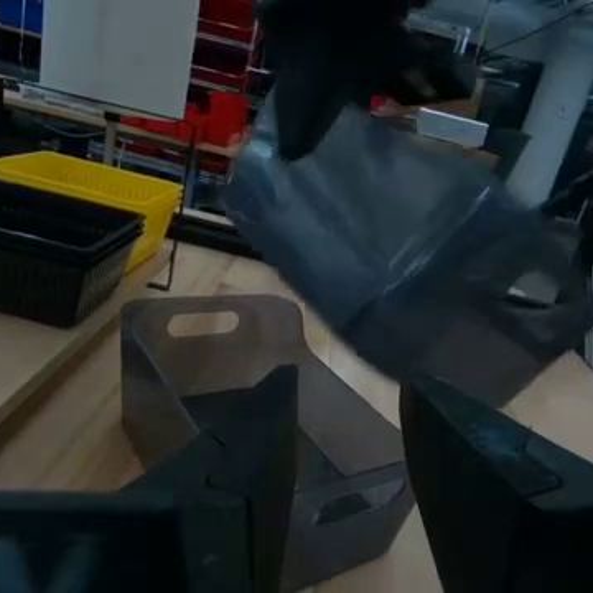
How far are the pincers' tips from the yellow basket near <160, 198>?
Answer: about 43.5 cm
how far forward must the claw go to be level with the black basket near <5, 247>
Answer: about 23.5 cm
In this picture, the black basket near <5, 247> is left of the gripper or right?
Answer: left
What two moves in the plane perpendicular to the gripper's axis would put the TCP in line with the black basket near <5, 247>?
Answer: left by 20.6 cm and down by 2.9 cm
